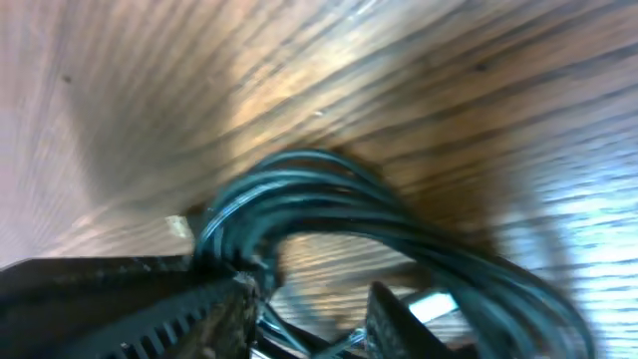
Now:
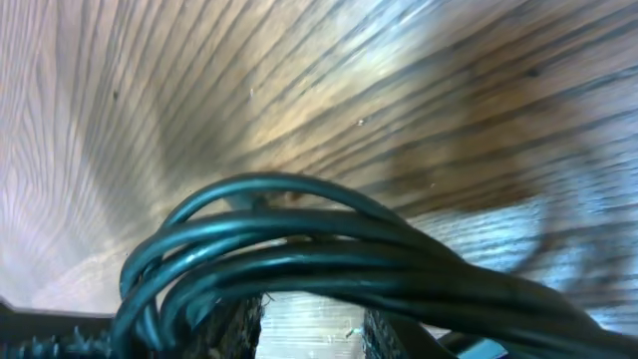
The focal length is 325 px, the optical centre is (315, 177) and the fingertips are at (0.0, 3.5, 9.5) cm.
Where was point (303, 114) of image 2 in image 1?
[261, 104]
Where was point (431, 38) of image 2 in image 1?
[386, 29]
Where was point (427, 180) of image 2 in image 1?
[381, 173]
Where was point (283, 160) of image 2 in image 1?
[242, 151]
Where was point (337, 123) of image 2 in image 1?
[295, 114]
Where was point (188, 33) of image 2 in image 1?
[144, 15]
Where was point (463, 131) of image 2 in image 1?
[417, 123]
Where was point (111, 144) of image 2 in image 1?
[61, 131]
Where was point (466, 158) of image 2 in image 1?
[419, 150]
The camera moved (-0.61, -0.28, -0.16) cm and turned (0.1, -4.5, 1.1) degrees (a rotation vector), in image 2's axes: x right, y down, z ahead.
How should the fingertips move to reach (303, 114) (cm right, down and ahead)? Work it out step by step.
In image 1: (261, 104)
Lens distortion: small
With the camera's turn undone = (261, 104) rotated by (-0.1, 4.5, -1.1) degrees = (286, 106)
Parallax in x = 286 - 303 = -17 px
Pixels from centre = 286 - 315 = -29 px
Depth = (focal length * move right - pixels from centre * move ahead) / parallax = (325 * (-0.61) - (-29) * (-0.16)) / (-17) = (-198.25 - 4.64) / (-17) = -202.89 / (-17) = 11.9 cm
Right of the camera = (x - centre x) * depth / focal length = (303 - 315) * 11.9 / 325 = -0.4 cm
Down from the camera = (y - centre y) * depth / focal length = (114 - 177) * 11.9 / 325 = -2.3 cm
Offset = (right, down, depth) - fingertips = (-0.4, -2.3, 11.9) - (0.0, 3.5, 9.5) = (-0.4, -5.8, 2.4) cm
If I closed now, would that point be between the fingertips? no
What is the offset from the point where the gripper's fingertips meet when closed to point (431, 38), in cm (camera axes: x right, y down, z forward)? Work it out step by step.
In image 1: (386, 29)
Lens distortion: small
With the camera's turn undone = (386, 29) rotated by (-0.1, 4.5, -1.1) degrees = (410, 25)
Parallax in x = 410 - 431 = -21 px
Pixels from centre = 410 - 315 = 95 px
Depth = (focal length * move right - pixels from centre * move ahead) / parallax = (325 * (-0.61) - 95 * (-0.16)) / (-21) = (-198.25 - (-15.2)) / (-21) = -183.05 / (-21) = 8.7 cm
Right of the camera = (x - centre x) * depth / focal length = (431 - 315) * 8.7 / 325 = 3.1 cm
Down from the camera = (y - centre y) * depth / focal length = (38 - 177) * 8.7 / 325 = -3.7 cm
Offset = (right, down, depth) - fingertips = (3.1, -3.7, 8.7) - (0.0, 3.5, 9.5) = (3.1, -7.2, -0.8) cm
If I closed now, would that point be between the fingertips? no
